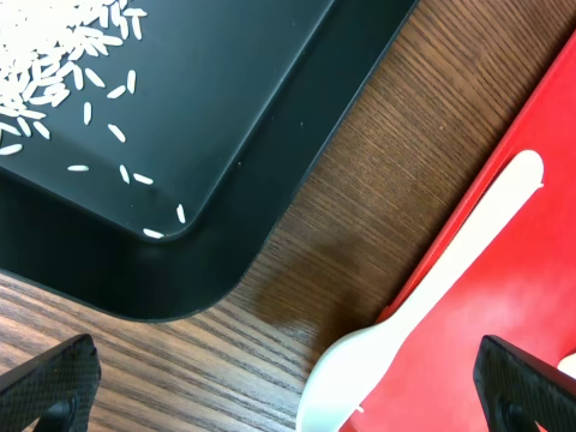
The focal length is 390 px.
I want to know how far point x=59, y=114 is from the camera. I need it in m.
0.122 m
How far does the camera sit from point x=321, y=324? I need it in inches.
6.8 in
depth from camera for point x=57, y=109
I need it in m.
0.122 m
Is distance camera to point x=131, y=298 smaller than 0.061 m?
no
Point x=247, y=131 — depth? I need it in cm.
14.1 cm
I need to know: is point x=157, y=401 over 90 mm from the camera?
yes
